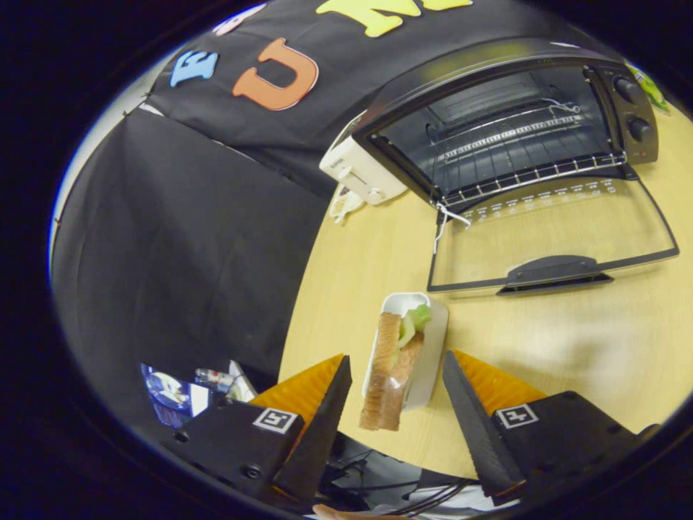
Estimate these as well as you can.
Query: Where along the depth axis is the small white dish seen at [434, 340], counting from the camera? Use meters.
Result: 0.209 meters.
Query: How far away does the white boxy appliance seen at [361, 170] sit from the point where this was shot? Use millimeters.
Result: 372 millimeters.
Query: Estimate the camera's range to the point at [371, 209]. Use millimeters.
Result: 497 millimeters.
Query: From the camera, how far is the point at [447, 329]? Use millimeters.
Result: 226 millimeters.
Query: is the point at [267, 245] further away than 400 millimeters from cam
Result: Yes.
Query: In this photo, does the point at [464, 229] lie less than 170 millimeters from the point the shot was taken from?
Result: No.
